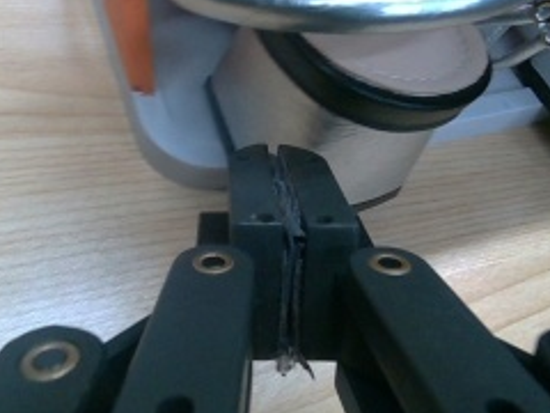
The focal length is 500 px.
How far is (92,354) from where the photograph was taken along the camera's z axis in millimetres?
60

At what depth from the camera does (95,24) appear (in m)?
0.167

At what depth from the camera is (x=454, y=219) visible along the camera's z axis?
0.565 feet

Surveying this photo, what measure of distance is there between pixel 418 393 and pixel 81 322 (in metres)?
0.092

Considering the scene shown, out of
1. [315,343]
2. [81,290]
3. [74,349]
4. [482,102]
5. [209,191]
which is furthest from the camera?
[482,102]

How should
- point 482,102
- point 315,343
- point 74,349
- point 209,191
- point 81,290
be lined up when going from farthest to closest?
point 482,102, point 209,191, point 81,290, point 315,343, point 74,349

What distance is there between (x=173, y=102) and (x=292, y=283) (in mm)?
84

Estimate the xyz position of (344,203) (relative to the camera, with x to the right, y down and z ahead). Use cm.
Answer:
(1.2, -0.1, 8.9)

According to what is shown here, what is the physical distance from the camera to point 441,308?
68mm

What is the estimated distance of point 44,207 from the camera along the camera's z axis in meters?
0.132

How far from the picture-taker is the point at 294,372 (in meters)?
0.132

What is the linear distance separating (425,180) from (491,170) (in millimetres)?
30

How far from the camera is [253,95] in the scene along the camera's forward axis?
111 mm

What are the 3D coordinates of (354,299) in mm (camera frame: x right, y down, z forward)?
(12, 14, 75)

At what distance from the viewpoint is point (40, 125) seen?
14.3 centimetres

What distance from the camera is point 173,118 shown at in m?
0.145

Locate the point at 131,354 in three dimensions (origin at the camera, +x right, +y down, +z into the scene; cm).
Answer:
(-2.0, 2.1, 6.8)

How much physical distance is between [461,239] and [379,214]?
30 millimetres

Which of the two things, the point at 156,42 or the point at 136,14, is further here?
the point at 156,42

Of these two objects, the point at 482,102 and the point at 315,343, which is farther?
the point at 482,102

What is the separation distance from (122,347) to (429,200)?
0.130 m

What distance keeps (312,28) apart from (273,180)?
0.029 metres

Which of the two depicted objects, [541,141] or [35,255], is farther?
[541,141]
